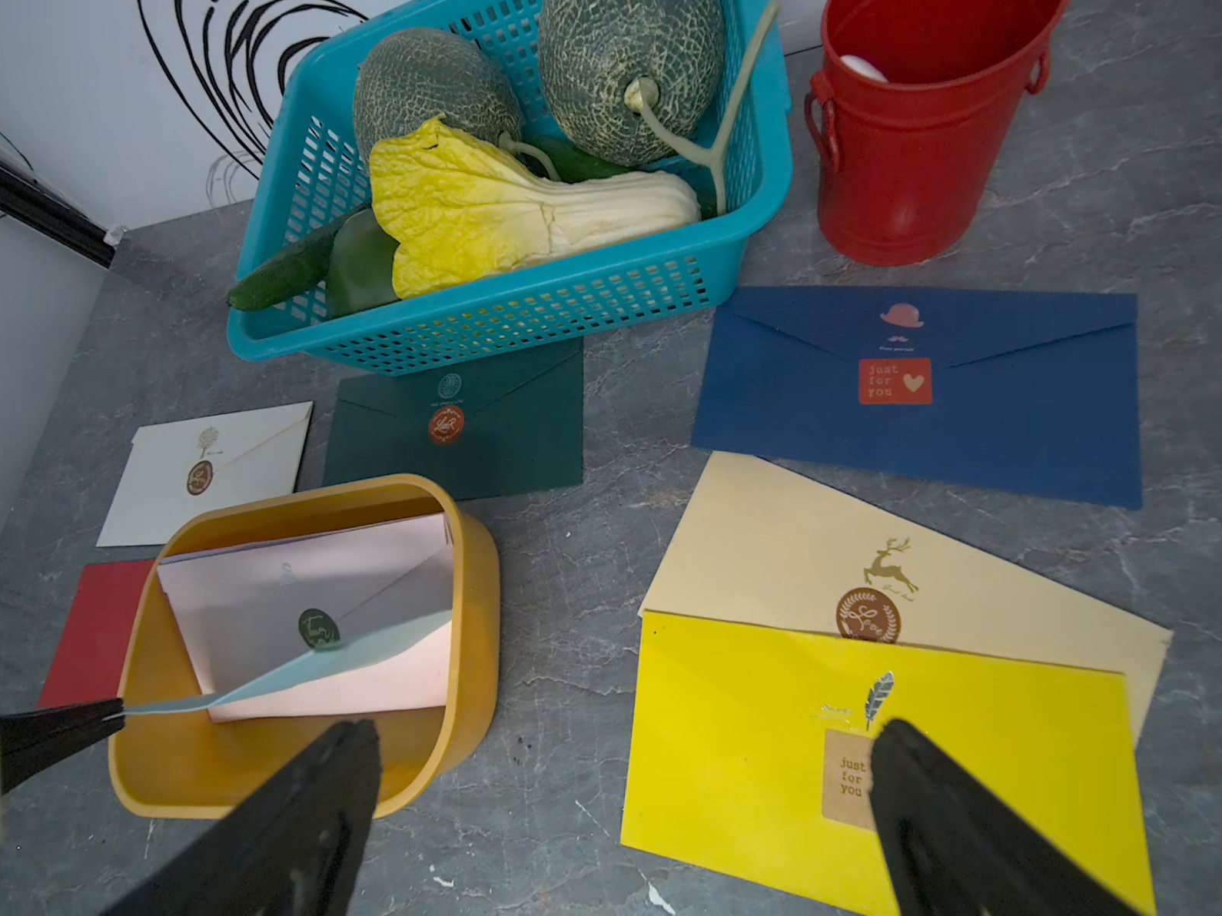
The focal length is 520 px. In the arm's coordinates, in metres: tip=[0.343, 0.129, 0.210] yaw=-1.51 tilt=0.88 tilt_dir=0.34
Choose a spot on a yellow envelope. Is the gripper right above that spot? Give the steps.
Yellow envelope: at (752, 731)
Spot straight below the gripper: (746, 697)
Offset right in the image ≈ 0.002 m
Offset up in the image ≈ -0.015 m
Image right, in the arm's axes = (cos(yaw), sin(yaw)) = (cos(-1.51), sin(-1.51)) = (0.061, -0.998)
Image up, in the arm's axes = (-sin(yaw), cos(yaw)) = (0.998, 0.061)
Move = offset right * image right + offset up * image up = 0.002 * (0.061, -0.998) + (-0.015) * (0.998, 0.061) = (-0.015, -0.003) m
New position = tip + move = (0.343, 0.129) + (-0.015, -0.003) = (0.328, 0.126) m
Length of the move = sqrt((-0.015)^2 + (-0.003)^2) = 0.015 m
Lined up (within 0.02 m)? 0.015 < 0.02, so yes
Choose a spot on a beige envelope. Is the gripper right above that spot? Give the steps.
Beige envelope: at (782, 555)
Spot straight below the gripper: (746, 697)
Offset right in the image ≈ 0.025 m
Offset up in the image ≈ 0.068 m
Image right, in the arm's axes = (cos(yaw), sin(yaw)) = (cos(-1.51), sin(-1.51)) = (0.061, -0.998)
Image up, in the arm's axes = (-sin(yaw), cos(yaw)) = (0.998, 0.061)
Move = offset right * image right + offset up * image up = 0.025 * (0.061, -0.998) + 0.068 * (0.998, 0.061) = (0.069, -0.021) m
New position = tip + move = (0.343, 0.129) + (0.069, -0.021) = (0.412, 0.108) m
Length of the move = sqrt(0.069^2 + (-0.021)^2) = 0.072 m
Lined up (within 0.02 m)? 0.072 >= 0.02, so no
